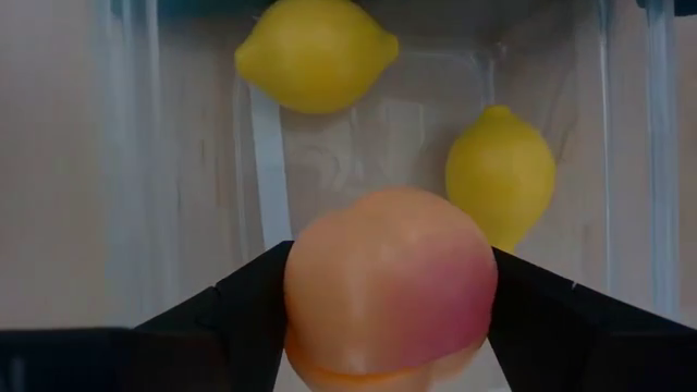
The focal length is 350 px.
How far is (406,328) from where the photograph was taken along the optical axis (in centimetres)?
7.2

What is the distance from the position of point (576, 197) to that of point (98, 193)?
0.230 metres

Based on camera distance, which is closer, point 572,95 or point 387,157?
point 387,157

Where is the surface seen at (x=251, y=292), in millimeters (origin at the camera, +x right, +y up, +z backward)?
(-20, -19, -72)

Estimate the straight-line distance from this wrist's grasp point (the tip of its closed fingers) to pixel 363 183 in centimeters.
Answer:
6.2

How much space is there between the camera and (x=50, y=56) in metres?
0.140

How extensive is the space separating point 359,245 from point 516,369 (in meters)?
0.046

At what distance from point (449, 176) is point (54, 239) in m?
0.165

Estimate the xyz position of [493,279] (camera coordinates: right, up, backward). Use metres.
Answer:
(0.035, -0.020, -0.085)

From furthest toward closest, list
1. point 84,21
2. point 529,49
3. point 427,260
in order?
point 529,49, point 84,21, point 427,260

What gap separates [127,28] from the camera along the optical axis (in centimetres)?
14.5

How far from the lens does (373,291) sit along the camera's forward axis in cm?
7.2

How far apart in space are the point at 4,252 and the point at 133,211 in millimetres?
49

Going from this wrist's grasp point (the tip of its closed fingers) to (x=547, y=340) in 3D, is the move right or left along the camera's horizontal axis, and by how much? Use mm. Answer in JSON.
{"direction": "right", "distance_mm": 29}

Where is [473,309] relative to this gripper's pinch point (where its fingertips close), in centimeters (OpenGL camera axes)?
(1.7, -0.6, 3.2)

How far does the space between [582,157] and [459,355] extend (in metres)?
0.163

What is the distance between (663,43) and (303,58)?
8.51 inches

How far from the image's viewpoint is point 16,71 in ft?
0.451

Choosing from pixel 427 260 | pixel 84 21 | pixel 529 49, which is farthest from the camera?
pixel 529 49

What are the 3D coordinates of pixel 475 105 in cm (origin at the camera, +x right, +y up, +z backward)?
(6.3, 4.7, -17.7)

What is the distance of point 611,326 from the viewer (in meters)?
0.058

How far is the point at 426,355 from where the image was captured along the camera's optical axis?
0.073m

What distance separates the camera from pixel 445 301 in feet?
0.244

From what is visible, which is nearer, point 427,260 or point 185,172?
point 427,260

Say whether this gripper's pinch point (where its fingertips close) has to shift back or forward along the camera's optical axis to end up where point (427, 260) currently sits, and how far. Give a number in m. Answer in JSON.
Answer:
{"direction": "back", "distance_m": 0.034}

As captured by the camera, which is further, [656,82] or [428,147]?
[656,82]

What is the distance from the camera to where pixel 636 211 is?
198mm
